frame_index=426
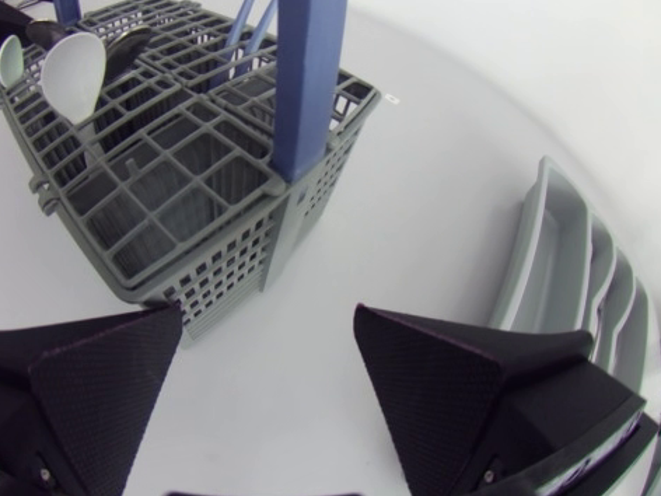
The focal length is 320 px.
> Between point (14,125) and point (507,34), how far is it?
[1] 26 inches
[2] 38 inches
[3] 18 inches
[1]
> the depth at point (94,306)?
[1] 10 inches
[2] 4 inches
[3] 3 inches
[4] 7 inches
[4]
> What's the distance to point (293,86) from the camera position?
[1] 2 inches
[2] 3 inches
[2]
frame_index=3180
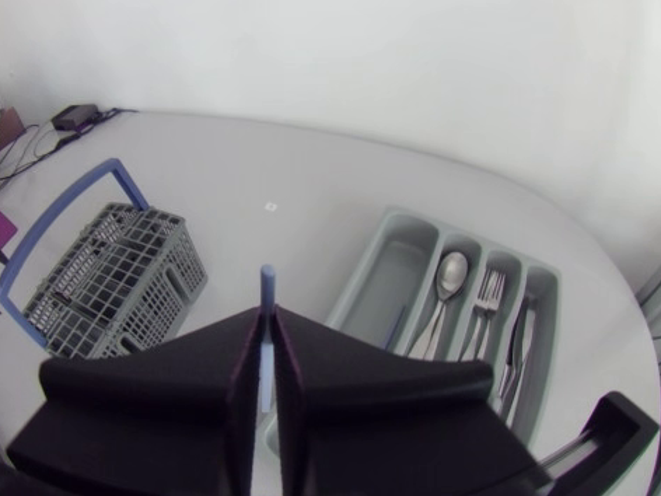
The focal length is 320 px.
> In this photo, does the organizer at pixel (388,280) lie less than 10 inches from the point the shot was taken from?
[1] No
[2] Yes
[1]
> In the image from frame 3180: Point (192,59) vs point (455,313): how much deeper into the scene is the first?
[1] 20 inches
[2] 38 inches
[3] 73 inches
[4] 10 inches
[4]
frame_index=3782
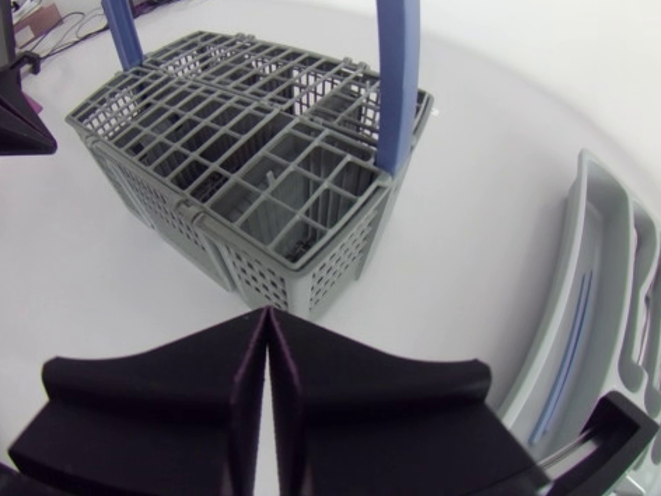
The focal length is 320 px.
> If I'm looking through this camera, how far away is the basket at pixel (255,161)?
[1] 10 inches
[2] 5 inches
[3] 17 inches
[2]
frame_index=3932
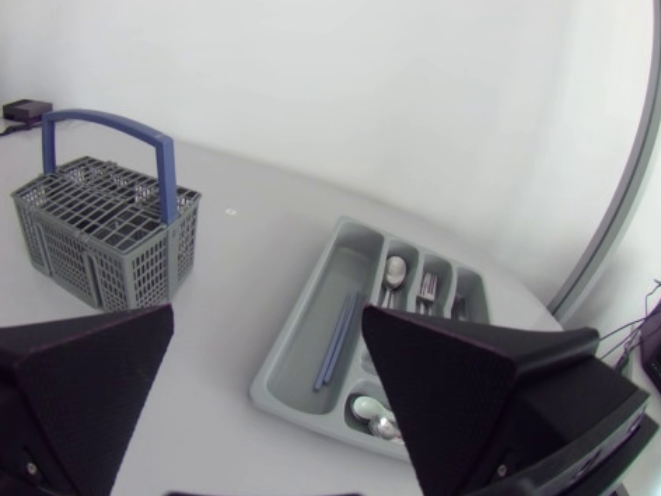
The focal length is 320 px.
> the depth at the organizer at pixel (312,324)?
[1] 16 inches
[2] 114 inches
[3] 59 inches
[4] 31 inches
[1]
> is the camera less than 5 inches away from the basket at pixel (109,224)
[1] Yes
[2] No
[2]
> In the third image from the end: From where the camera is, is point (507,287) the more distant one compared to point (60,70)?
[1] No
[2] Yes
[1]
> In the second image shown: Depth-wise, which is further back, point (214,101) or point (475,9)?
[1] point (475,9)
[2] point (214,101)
[2]
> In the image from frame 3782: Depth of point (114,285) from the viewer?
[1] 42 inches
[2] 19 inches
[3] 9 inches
[3]
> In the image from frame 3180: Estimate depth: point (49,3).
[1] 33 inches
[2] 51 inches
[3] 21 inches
[3]
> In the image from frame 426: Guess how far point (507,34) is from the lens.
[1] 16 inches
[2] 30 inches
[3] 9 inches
[1]
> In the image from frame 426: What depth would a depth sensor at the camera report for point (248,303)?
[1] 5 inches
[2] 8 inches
[2]
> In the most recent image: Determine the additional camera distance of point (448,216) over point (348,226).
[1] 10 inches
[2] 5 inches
[1]
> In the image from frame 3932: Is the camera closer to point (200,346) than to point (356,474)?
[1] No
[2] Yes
[1]
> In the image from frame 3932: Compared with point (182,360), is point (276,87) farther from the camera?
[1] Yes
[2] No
[1]
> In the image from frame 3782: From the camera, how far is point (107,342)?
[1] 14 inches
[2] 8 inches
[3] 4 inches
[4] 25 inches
[2]
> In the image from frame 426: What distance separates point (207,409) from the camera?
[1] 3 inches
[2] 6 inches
[2]
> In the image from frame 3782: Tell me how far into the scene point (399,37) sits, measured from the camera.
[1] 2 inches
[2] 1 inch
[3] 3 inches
[3]
